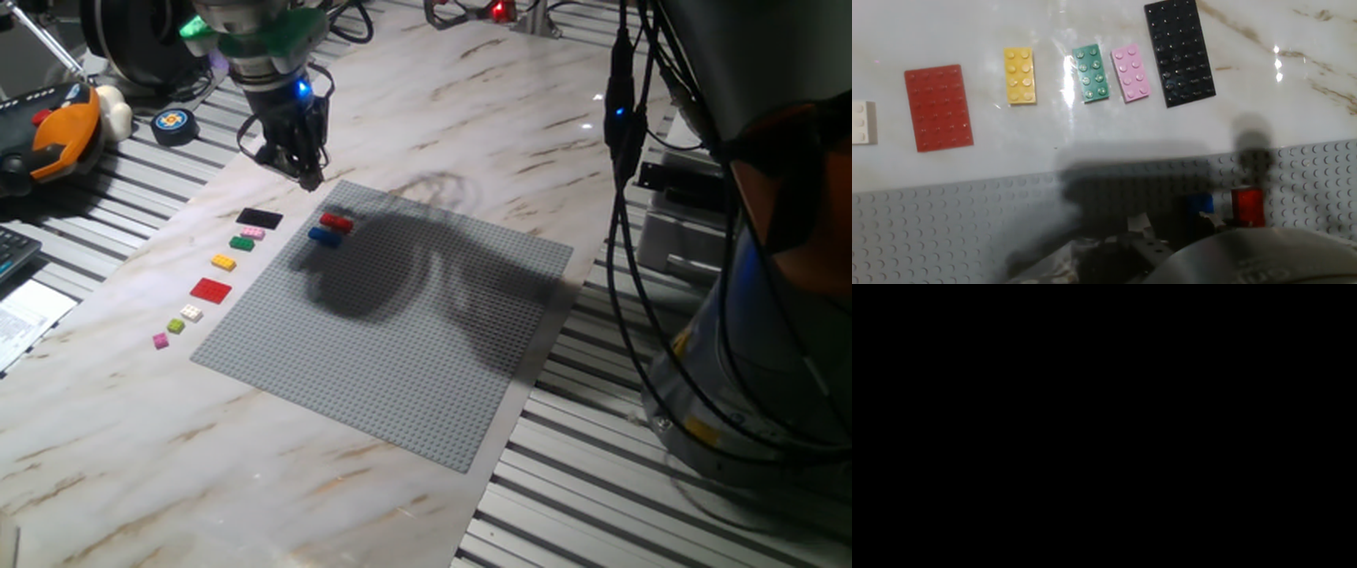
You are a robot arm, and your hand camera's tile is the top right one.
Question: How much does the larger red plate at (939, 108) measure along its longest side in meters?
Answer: around 0.048 m

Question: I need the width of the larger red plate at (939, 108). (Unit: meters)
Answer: around 0.032 m

